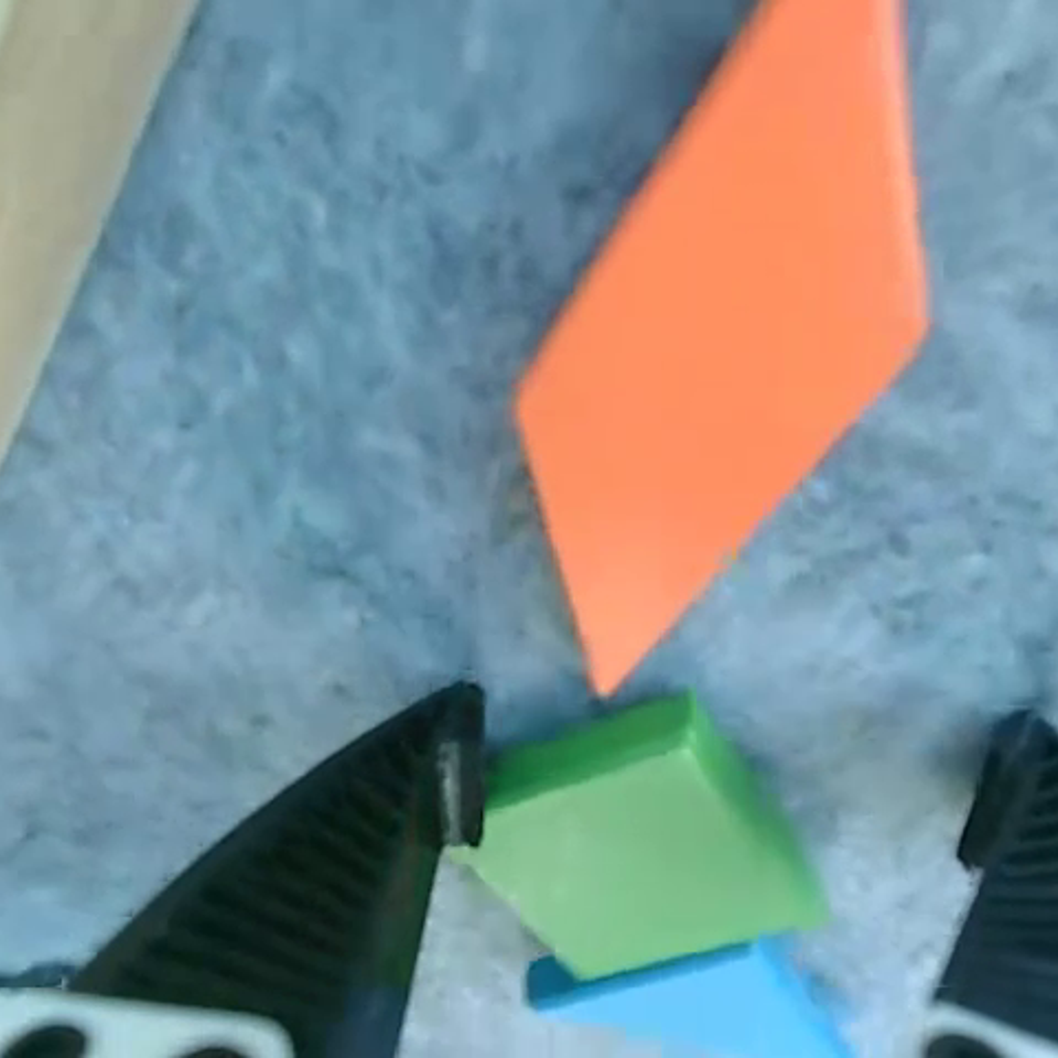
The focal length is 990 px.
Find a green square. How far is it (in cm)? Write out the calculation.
Location: (640, 849)
Endpoints: (499, 892), (775, 800)
Size in the image = sqrt((775 - 499)^2 + (892 - 800)^2) = 291 px
Actual size: about 3.8 cm
Depth = focal length * actual size / size in the image = 990 * 3.8 / 291 = 12.9 cm
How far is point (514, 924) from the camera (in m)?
0.14
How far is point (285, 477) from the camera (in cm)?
10.2
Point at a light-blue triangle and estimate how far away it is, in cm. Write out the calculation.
Location: (737, 1001)
Endpoints: (527, 998), (816, 998)
Size in the image = 816 - 527 = 289 px
Actual size: about 4.1 cm
Depth = focal length * actual size / size in the image = 990 * 4.1 / 289 = 14.0 cm
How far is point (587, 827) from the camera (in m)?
0.12
